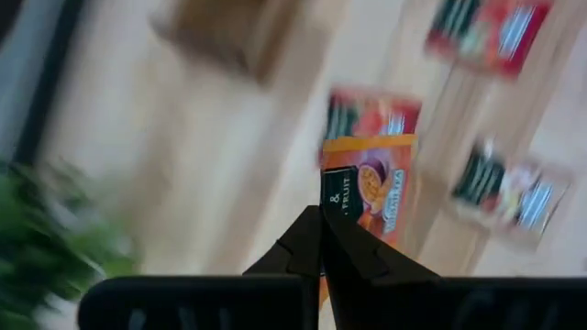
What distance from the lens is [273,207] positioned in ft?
0.852

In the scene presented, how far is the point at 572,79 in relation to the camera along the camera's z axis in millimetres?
227

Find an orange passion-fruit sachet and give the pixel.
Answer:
[375, 187]

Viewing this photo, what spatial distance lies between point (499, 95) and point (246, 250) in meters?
0.245

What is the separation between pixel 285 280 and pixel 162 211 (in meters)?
0.268

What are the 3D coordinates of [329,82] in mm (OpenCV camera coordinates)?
(29, -72, 252)

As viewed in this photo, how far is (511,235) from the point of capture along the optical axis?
23.3 cm

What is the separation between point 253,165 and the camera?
262mm

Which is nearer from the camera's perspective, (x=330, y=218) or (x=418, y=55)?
(x=330, y=218)

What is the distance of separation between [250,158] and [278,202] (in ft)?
0.149

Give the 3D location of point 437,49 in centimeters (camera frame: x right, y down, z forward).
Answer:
(11.5, -9.5, 23.8)

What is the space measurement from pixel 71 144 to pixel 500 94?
385 millimetres

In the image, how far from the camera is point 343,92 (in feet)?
0.819

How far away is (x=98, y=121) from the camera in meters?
0.281

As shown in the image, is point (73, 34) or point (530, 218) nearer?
point (530, 218)

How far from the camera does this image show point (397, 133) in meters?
0.240

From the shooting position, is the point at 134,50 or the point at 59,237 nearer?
the point at 59,237

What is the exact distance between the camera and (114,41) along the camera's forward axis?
0.278 meters
